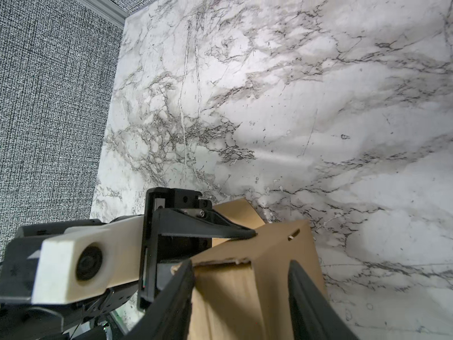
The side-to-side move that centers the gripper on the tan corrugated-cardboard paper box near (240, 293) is 2mm left.
